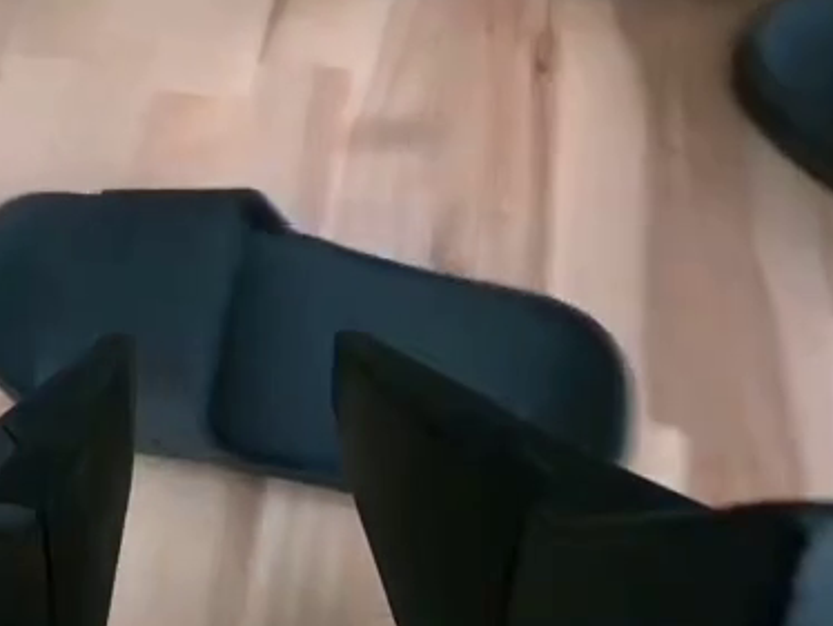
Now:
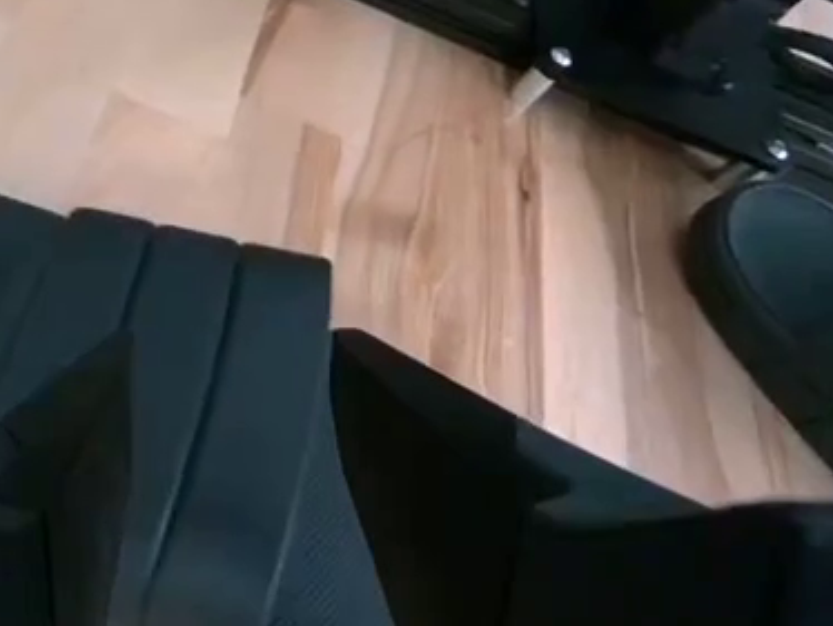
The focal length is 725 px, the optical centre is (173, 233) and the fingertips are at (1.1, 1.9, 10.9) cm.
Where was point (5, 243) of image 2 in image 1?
[64, 226]
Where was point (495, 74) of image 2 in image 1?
out of view
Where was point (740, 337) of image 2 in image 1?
[796, 148]
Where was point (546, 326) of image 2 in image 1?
[558, 189]
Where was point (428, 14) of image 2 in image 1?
out of view
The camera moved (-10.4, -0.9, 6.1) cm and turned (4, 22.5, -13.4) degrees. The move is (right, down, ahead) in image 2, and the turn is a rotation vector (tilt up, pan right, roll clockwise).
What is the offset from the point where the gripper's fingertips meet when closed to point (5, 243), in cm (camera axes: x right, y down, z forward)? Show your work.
Same point in image 1: (64, 226)
Lens distortion: small
Corrected for the turn = (64, 226) rotated by (-4, -22.5, 13.4) degrees = (-262, 214)
Parallax in x = -262 - 5 = -267 px
Pixels from centre = -262 - 173 = -435 px
Depth = (focal length × move right - pixels from centre × move ahead) / parallax = (725 × (-10.4) - (-435) × 6.1) / (-267) = (-7540 - (-2653.5)) / (-267) = -4886.5 / (-267) = 18.3 cm
Right of the camera = (x - centre x) × depth / focal length = (5 - 173) × 18.3 / 725 = -4.2 cm
Down from the camera = (y - centre y) × depth / focal length = (243 - 233) × 18.3 / 725 = 0.3 cm
Offset = (right, down, depth) - fingertips = (-4.2, 0.3, 18.3) - (1.1, 1.9, 10.9) = (-5.3, -1.6, 7.4) cm
If I closed now, would that point be between the fingertips? no
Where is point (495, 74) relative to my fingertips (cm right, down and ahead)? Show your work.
Same point in image 1: out of view, so can't triangulate
Depth by eye ≈ 32.4 cm
Right of the camera = (x - centre x) × depth / focal length = (495 - 173) × 32.4 / 725 = 14.4 cm
Down from the camera = (y - centre y) × depth / focal length = (74 - 233) × 32.4 / 725 = -7.1 cm
Offset = (right, down, depth) - fingertips = (14.4, -7.1, 32.4) - (1.1, 1.9, 10.9) = (13.3, -9.0, 21.5) cm
If I closed now, would that point be between the fingertips? no
